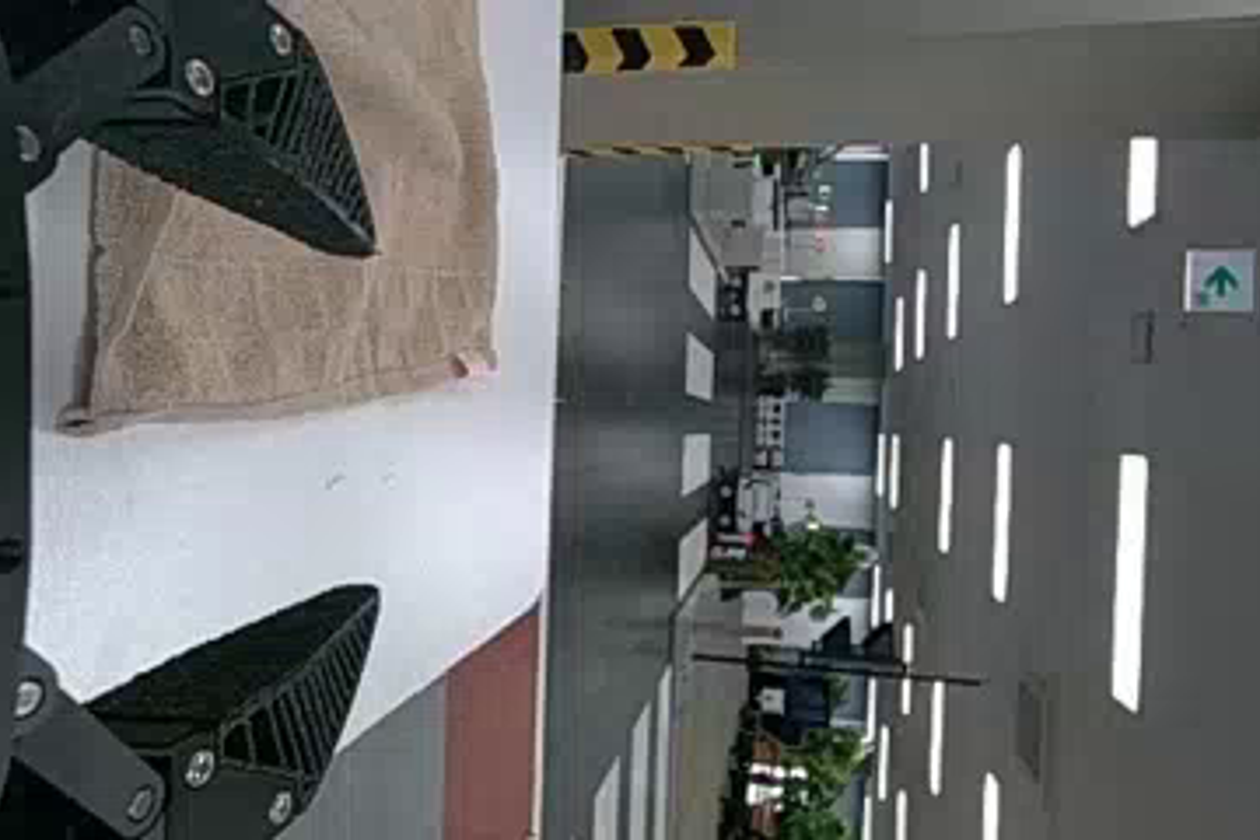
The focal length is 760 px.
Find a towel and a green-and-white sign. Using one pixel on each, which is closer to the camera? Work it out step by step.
Towel: at (250, 327), depth ~ 30.1 cm
Green-and-white sign: at (1219, 271), depth ~ 276.2 cm
Comparison: 30.1 < 276.2
Closer to the camera: towel
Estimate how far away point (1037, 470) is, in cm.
535.2
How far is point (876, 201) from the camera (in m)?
10.01
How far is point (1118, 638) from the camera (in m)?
3.85
